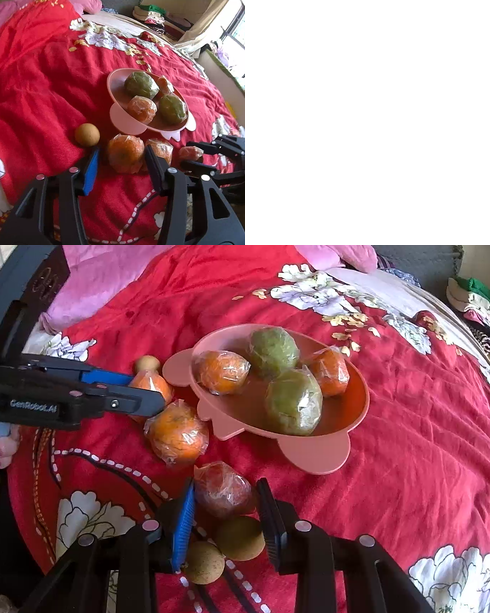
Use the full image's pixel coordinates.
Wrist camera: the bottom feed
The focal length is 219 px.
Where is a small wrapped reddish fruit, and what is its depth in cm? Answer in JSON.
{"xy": [223, 489], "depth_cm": 10.3}
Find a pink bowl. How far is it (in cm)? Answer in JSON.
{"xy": [357, 408], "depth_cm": 14.3}
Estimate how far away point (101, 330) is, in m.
0.27
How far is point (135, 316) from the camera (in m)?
0.30
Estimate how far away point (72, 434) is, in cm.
15.5
